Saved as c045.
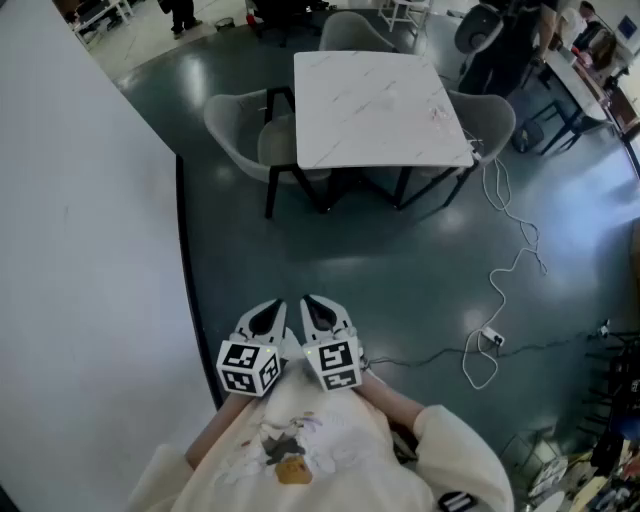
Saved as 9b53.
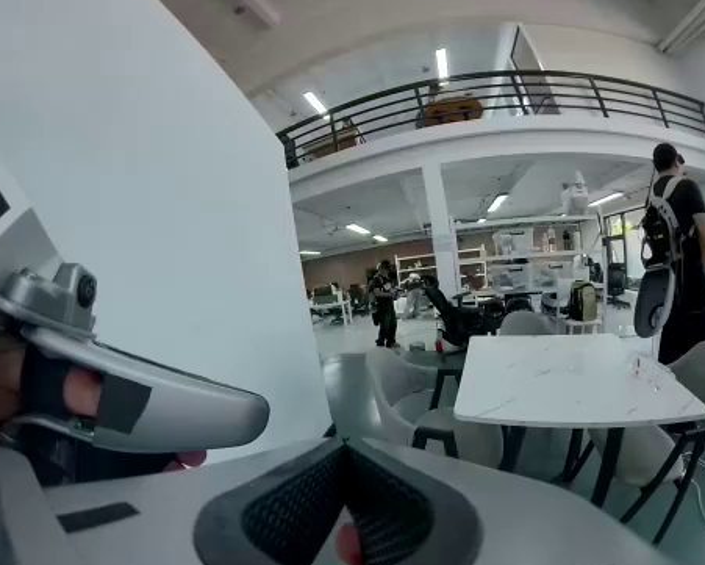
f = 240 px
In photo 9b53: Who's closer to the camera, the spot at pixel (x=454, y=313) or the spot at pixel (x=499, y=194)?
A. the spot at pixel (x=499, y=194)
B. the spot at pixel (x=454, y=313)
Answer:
B.
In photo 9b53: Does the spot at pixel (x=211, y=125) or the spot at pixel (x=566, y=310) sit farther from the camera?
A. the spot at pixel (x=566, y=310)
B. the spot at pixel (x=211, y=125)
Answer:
A.
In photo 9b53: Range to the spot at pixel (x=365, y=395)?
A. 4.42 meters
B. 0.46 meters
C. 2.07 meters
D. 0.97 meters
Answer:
C.
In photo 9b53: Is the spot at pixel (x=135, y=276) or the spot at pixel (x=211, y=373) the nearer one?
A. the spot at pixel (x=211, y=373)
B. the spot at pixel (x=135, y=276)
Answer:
B.
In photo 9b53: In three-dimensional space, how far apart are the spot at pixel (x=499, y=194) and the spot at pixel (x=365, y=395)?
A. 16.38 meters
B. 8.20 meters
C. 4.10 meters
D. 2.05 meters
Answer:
C.
